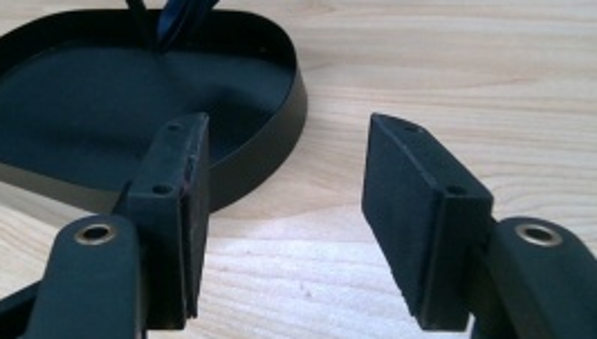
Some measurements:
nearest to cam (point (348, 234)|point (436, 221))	Point (436, 221).
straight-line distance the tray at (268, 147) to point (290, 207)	32 millimetres.
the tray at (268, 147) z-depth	243 millimetres.
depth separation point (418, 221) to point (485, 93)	180 millimetres.
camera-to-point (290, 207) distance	240 millimetres.
